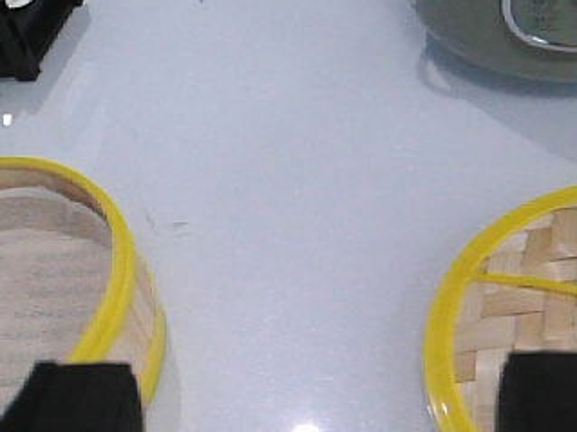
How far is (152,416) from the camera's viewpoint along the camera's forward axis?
458 millimetres

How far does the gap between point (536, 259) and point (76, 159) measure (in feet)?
1.07

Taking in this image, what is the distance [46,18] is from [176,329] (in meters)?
0.35

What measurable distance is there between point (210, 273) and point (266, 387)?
8.9 cm

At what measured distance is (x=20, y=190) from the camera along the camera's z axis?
530 mm

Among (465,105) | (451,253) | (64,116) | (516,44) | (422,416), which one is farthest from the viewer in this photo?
(64,116)

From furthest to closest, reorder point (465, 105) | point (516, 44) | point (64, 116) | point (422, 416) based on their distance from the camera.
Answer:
point (64, 116)
point (465, 105)
point (516, 44)
point (422, 416)

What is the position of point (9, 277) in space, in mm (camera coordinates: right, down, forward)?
(-156, 34, 505)

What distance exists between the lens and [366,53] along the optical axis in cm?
63.9

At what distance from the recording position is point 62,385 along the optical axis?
0.319 feet

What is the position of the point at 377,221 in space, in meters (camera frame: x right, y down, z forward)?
(0.052, 0.003, 0.521)

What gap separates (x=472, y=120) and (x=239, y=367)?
223 millimetres

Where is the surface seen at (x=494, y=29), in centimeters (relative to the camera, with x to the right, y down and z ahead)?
(12.4, -11.2, 53.2)

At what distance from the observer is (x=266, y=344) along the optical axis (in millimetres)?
475

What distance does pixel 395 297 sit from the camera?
48.1 cm

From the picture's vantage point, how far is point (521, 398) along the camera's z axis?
0.305 feet

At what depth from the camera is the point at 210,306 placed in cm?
50.1

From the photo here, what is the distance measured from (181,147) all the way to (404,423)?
263mm

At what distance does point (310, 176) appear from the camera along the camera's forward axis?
0.56 meters

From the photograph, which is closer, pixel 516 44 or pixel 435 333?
pixel 435 333

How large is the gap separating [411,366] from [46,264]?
0.21 metres

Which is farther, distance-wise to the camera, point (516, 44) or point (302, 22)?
point (302, 22)

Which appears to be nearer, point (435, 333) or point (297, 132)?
point (435, 333)
